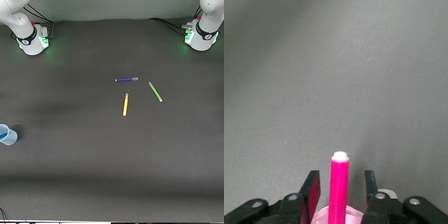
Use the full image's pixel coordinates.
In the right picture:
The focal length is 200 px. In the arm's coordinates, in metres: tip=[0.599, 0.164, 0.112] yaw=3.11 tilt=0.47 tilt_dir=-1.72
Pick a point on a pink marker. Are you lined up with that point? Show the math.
Pink marker: at (338, 189)
Where the gripper would land: (342, 190)
Offset right in the picture ≈ -0.003 m
Offset up in the picture ≈ 0.000 m
Picture right, in the arm's axes = (cos(yaw), sin(yaw)) = (cos(3.11), sin(3.11)) = (-1.000, 0.032)
Picture up, in the arm's axes = (-sin(yaw), cos(yaw)) = (-0.032, -1.000)
Move = offset right × picture right + offset up × picture up = -0.003 × (-1.000, 0.032) + 0.000 × (-0.032, -1.000) = (0.003, 0.000) m
New position = tip + move = (0.599, 0.164) + (0.003, 0.000) = (0.602, 0.164) m
Length of the move = √(0.003² + 0.000²) = 0.003 m
Lined up (within 0.02 m)? 0.003 < 0.02, so yes
